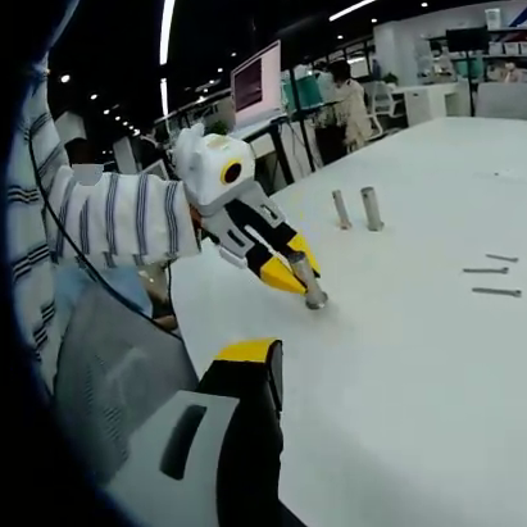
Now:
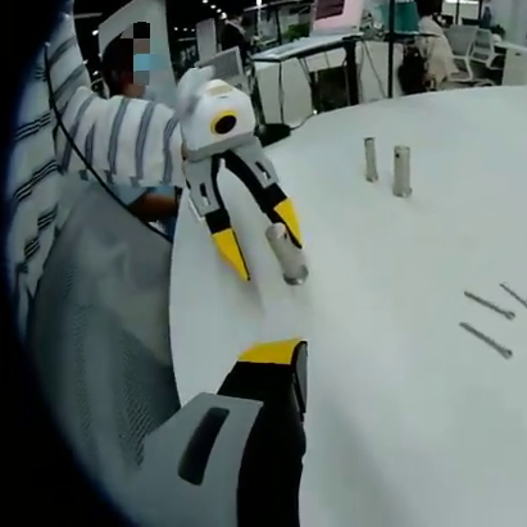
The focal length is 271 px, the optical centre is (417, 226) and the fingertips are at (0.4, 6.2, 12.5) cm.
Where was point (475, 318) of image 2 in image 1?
[480, 282]
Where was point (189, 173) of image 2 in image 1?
[210, 226]
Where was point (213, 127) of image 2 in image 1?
[223, 177]
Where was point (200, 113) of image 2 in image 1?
[208, 166]
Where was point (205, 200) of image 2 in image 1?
[238, 243]
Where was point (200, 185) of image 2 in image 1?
[227, 232]
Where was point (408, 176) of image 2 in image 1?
[377, 212]
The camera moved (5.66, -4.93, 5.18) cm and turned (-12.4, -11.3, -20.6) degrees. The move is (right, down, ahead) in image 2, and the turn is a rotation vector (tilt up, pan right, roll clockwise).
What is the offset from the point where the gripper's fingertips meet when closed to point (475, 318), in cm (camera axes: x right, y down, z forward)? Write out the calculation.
Same point in image 1: (480, 282)
Lens distortion: small
With the camera's turn undone = (480, 282) rotated by (12.4, 11.3, 20.6) degrees = (521, 254)
Shift in y = 254 − 318 = -64 px
Pixels from centre = 254 − 226 = 28 px
Depth = (focal length × move down − pixels from centre × move ahead) ÷ shift = (271 × (-4.93) − 28 × 5.18) ÷ (-64) = (-1336.03 − 145.04) ÷ (-64) = -1481.07 ÷ (-64) = 23.1 cm
Right of the camera ≈ 5.2 cm
Down from the camera ≈ 8.3 cm
Offset = (right, down, depth) − fingertips = (5.2, 8.3, 23.1) − (0.4, 6.2, 12.5) = (4.8, 2.1, 10.6) cm
Between the fingers? no
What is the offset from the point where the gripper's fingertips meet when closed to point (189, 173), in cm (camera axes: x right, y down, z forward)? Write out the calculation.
Same point in image 1: (210, 226)
Lens distortion: too large to triangulate
Estimated depth ≈ 18.2 cm
Right of the camera ≈ -21.3 cm
Down from the camera ≈ -4.9 cm
Offset = (right, down, depth) − fingertips = (-21.3, -4.9, 18.2) − (0.4, 6.2, 12.5) = (-21.7, -11.1, 5.7) cm
Between the fingers? no
